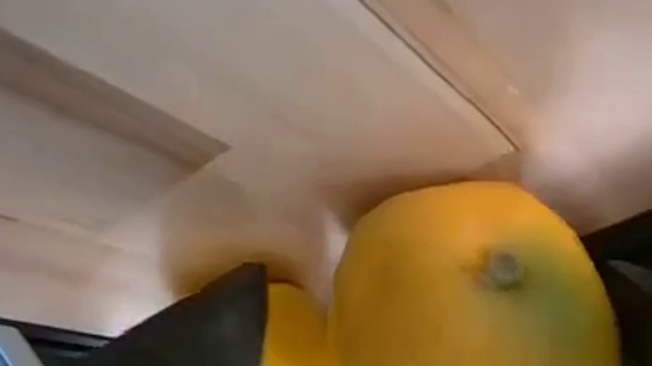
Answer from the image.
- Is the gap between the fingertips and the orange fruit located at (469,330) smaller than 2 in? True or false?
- True
